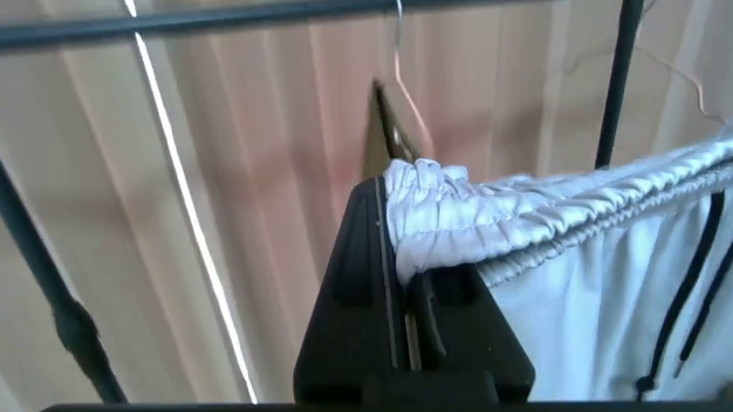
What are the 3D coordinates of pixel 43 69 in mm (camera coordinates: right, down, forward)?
(-397, -168, 454)

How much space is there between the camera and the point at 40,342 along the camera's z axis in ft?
1.939

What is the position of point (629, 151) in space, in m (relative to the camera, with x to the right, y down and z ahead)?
(0.558, -0.115, 0.793)

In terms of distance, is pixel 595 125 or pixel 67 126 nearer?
pixel 67 126

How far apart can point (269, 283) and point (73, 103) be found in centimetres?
39.7

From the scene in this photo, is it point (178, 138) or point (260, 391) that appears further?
point (260, 391)

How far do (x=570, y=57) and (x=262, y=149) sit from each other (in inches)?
21.55

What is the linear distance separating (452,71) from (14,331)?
80.5cm

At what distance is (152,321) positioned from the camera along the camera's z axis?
63.9 centimetres

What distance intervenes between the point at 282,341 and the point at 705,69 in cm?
100.4

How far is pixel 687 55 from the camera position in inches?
28.49

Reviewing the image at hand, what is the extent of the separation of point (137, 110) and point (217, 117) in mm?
100

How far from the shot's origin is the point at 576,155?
2.466 ft

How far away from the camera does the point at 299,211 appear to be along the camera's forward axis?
622 mm

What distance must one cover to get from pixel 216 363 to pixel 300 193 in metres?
0.375

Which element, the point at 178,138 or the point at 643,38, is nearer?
the point at 178,138

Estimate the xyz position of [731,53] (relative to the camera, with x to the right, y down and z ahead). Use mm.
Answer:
(729, -306, 752)

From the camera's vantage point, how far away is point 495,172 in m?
0.717

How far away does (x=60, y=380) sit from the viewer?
2.079ft

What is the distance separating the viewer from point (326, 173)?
0.607 m

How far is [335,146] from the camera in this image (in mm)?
593
